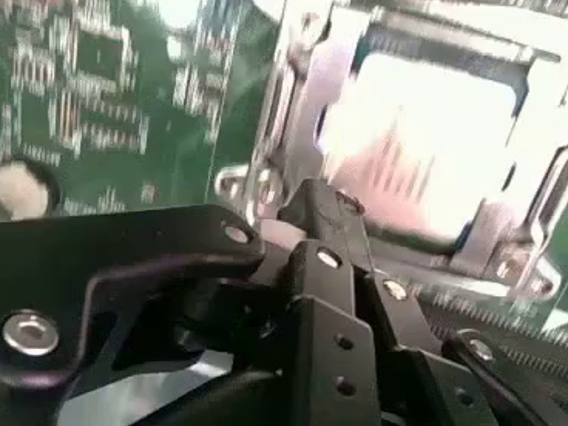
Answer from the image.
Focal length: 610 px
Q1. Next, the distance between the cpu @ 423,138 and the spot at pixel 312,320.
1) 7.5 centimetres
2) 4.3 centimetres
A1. 1

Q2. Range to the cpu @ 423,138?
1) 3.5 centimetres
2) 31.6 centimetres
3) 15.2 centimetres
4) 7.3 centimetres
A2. 3

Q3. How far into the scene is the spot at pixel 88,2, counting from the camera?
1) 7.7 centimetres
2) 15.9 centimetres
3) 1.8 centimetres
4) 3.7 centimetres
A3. 2

